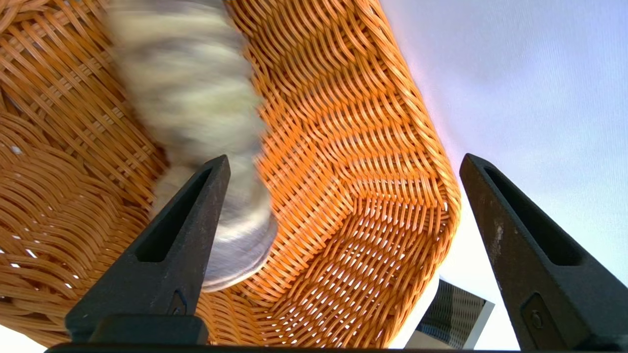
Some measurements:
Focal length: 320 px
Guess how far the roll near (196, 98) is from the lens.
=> 6.0 inches.
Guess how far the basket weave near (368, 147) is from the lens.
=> 9.1 inches.
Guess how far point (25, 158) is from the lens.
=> 5.3 inches.
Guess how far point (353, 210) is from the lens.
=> 11.0 inches.
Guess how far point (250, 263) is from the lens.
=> 6.6 inches.
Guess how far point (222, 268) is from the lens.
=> 6.3 inches.
